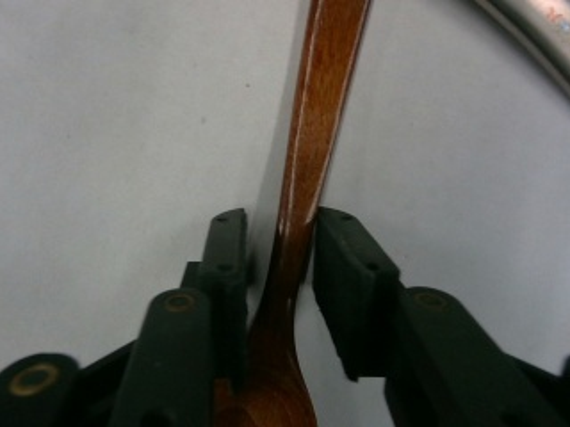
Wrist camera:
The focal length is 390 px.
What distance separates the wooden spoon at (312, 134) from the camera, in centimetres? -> Depth: 10.4 centimetres.
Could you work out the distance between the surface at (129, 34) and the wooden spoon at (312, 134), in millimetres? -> About 58 millimetres apart.
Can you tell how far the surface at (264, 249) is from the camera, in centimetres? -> It's about 10.5 centimetres away.
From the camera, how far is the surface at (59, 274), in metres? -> Approximately 0.104 metres.
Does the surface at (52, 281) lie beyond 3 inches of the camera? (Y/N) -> Y.
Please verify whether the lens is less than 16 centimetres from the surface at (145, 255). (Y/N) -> Y.
